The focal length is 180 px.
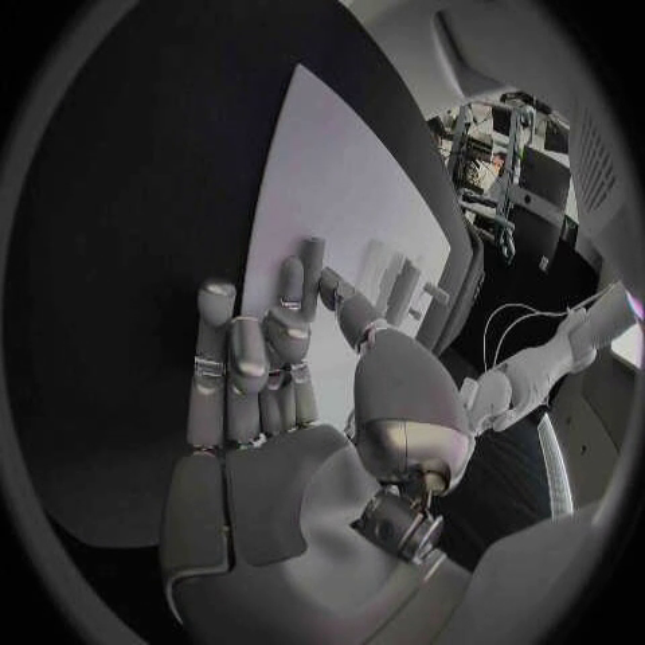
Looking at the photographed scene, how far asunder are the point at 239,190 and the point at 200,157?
26 millimetres

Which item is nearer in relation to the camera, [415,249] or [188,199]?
[188,199]

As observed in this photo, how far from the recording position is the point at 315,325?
155 mm

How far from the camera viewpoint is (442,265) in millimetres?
296

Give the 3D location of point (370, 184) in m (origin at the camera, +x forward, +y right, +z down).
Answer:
(0.124, 0.042, -0.086)

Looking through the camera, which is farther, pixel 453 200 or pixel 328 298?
pixel 453 200

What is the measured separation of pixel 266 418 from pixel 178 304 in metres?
0.076

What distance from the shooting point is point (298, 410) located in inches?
4.11

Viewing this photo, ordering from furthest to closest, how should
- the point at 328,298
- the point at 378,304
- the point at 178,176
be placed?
the point at 378,304, the point at 328,298, the point at 178,176

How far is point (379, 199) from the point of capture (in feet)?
0.445

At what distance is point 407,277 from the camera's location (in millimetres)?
169

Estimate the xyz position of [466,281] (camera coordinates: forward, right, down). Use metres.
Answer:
(0.742, 0.783, -0.161)

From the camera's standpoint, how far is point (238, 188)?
83 millimetres

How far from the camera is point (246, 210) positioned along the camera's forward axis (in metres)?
0.091

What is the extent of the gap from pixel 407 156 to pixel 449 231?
0.673 feet

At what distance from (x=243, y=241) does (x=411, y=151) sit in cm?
17.2

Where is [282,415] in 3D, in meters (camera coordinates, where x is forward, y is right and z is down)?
(0.097, -0.020, 0.044)

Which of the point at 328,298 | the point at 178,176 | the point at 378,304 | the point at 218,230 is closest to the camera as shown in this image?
the point at 178,176

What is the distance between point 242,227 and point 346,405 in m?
0.252

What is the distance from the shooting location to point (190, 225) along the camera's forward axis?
77 mm

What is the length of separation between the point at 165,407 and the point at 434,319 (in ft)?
1.802

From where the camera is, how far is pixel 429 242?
21.8 cm
